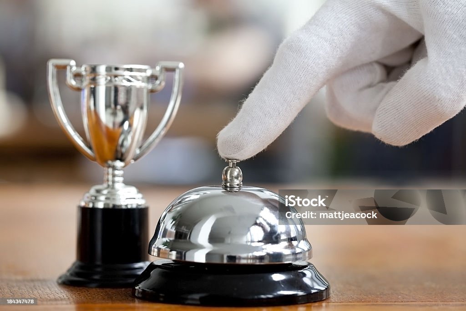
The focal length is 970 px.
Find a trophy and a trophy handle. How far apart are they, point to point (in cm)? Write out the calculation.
Trophy: pixel (112, 152), depth ≈ 47.2 cm
Trophy handle: pixel (59, 104), depth ≈ 50.2 cm
Gap in the image plane ≈ 4.0 cm
Depth gap = 50.2 − 47.2 = 3.0 cm
Distance = √(gap in the image plane² + depth gap²) = √(4.0² + 3.0²) = 5.0 cm
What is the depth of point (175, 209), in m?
0.404
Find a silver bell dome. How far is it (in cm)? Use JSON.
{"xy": [230, 226], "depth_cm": 38.6}
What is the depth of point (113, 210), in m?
0.453
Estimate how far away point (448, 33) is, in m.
0.386
